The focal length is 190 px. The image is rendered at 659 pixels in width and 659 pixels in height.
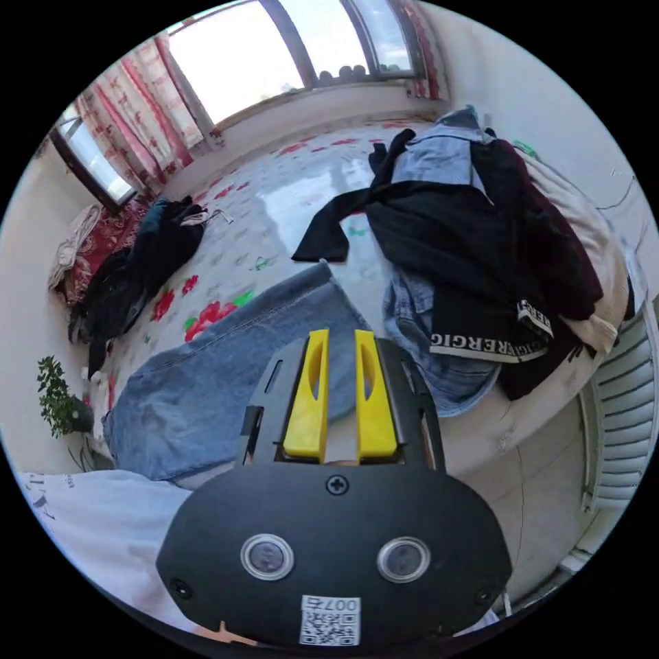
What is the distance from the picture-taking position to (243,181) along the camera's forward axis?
3.071 ft

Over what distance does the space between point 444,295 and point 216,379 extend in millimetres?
491

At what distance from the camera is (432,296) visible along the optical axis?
0.28 m

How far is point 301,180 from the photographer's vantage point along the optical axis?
71.0 centimetres

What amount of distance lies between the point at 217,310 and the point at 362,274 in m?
0.41

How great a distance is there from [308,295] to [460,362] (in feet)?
1.07

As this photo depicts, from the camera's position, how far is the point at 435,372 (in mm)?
293

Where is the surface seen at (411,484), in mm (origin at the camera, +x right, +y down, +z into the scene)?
(24, 43, 42)

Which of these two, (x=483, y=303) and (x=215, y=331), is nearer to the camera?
(x=483, y=303)

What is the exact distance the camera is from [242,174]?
1036mm

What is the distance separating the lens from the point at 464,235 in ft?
0.87

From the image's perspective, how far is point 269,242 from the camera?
1.812ft

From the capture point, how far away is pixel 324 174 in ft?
2.24

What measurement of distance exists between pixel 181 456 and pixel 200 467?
2.87 inches

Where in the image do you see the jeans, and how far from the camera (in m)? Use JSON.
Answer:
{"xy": [227, 371], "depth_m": 0.399}

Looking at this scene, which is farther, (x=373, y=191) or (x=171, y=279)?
(x=171, y=279)

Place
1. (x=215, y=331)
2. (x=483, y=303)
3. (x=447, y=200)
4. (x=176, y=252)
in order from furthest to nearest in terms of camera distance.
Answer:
(x=176, y=252) → (x=215, y=331) → (x=447, y=200) → (x=483, y=303)

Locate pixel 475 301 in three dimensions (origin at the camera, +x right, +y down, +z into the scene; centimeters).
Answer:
(21.2, -4.9, 22.9)
